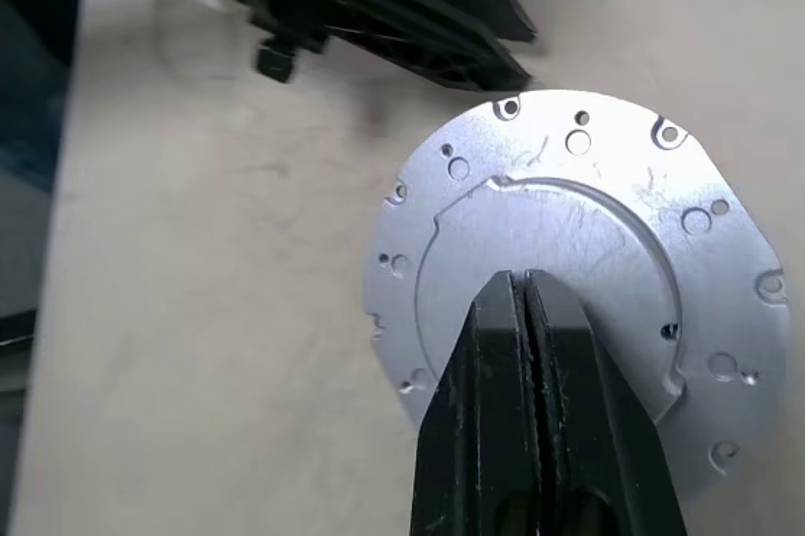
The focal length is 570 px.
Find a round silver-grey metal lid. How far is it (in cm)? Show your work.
Position in the image: (580, 185)
Endpoints: (377, 222), (788, 337)
Size in pixels = √((788 - 377)² + (337 - 222)²) = 427 px
True size ≈ 7.6 cm
Depth = focal length · true size / size in pixels = 570 · 7.6 / 427 = 10.1 cm
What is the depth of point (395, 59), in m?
0.184
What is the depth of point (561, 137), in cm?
10.6
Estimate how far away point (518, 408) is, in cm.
6.6
